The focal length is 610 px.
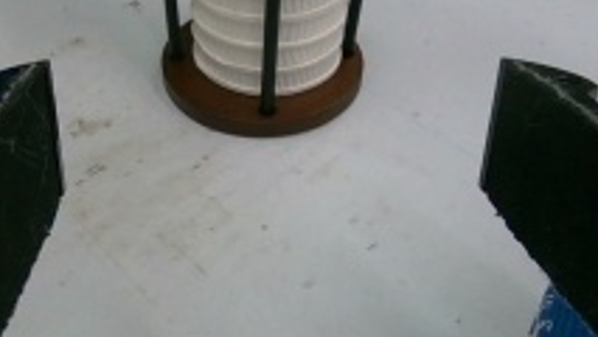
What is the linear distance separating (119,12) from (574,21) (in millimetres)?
277

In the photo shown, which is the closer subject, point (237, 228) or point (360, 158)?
point (237, 228)

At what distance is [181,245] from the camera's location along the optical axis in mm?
247

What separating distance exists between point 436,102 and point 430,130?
0.022 m

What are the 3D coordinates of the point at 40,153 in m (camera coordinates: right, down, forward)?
(-0.040, -0.002, 0.091)

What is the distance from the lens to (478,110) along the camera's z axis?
0.320 metres

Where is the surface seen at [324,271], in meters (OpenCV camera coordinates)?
(0.009, 0.040, 0.245)

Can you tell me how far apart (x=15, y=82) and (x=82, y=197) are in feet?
0.602

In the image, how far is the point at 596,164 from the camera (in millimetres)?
89

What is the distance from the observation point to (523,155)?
105mm

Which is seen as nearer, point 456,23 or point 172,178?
point 172,178

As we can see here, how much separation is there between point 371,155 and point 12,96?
0.222m

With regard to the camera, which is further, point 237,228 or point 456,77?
point 456,77

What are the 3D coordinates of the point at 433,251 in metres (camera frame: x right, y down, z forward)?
(0.053, 0.033, 0.256)

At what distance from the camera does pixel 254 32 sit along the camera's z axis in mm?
271

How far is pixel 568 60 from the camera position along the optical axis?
0.356 meters

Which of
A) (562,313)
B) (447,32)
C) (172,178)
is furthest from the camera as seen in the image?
(447,32)

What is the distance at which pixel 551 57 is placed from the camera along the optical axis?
35.6 cm

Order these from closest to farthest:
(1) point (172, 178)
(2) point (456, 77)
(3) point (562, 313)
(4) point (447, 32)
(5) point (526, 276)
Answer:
(3) point (562, 313), (5) point (526, 276), (1) point (172, 178), (2) point (456, 77), (4) point (447, 32)

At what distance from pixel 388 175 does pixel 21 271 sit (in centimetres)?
21.5

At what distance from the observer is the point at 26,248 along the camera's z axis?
86 millimetres

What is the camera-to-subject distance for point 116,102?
1.004 ft

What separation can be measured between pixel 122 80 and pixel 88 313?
0.461 feet
